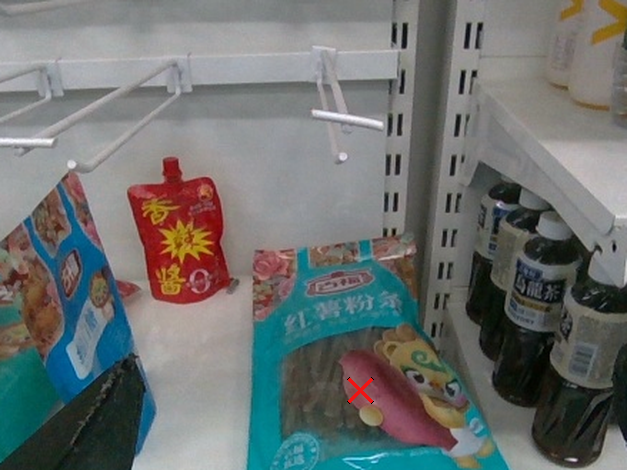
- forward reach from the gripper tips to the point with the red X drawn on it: 0.281 m
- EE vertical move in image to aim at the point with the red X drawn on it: down
